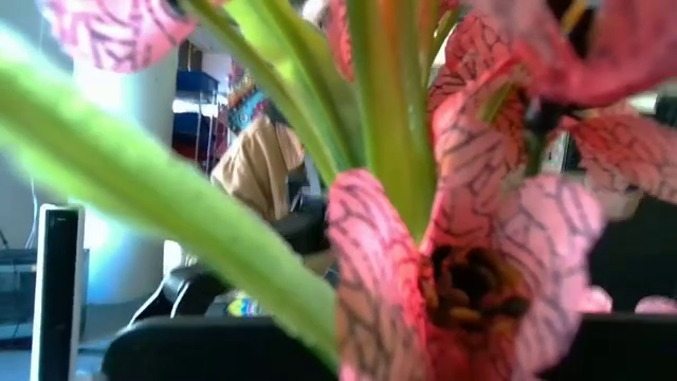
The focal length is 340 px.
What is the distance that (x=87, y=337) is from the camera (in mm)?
1986

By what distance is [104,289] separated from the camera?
239.6cm

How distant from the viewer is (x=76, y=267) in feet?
5.11

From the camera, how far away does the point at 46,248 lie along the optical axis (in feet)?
4.86

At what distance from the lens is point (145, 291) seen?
2.54 meters

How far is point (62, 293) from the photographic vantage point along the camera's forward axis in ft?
5.01
